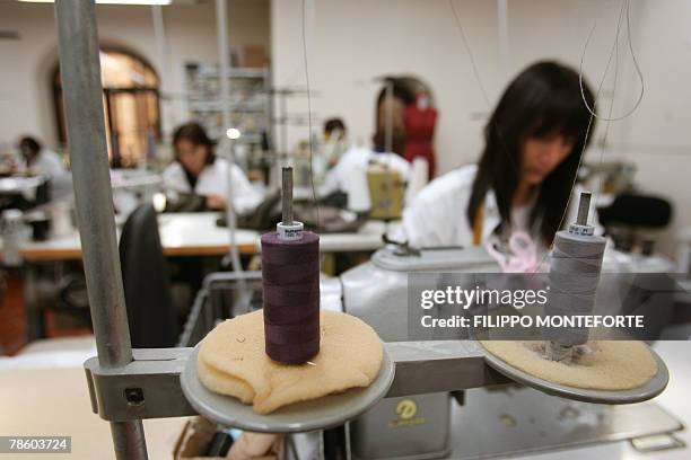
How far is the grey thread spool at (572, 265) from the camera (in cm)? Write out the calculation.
Edge pixels: (589, 192), (556, 360)
True size ~ 15.1 cm
Size in the image = sqrt((589 - 556)**2 + (360 - 192)**2) = 171 px
Focal length ~ 420 px
Distance = focal length * true size / size in the image = 420 * 15.1 / 171 = 37.1 cm
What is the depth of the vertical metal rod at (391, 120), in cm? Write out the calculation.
Edge pixels: (391, 80), (393, 151)
True size ~ 35.6 cm
Size in the image = sqrt((393 - 391)**2 + (151 - 80)**2) = 71 px
Distance = focal length * true size / size in the image = 420 * 35.6 / 71 = 210.6 cm
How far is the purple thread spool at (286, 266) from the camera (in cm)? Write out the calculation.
Edge pixels: (288, 166), (292, 366)
True size ~ 15.5 cm
Size in the image = sqrt((292 - 288)**2 + (366 - 166)**2) = 200 px
Distance = focal length * true size / size in the image = 420 * 15.5 / 200 = 32.5 cm
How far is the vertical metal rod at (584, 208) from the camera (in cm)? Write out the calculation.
Edge pixels: (586, 191), (581, 225)
True size ~ 2.9 cm
Size in the image = sqrt((586 - 581)**2 + (225 - 191)**2) = 34 px
Distance = focal length * true size / size in the image = 420 * 2.9 / 34 = 35.8 cm
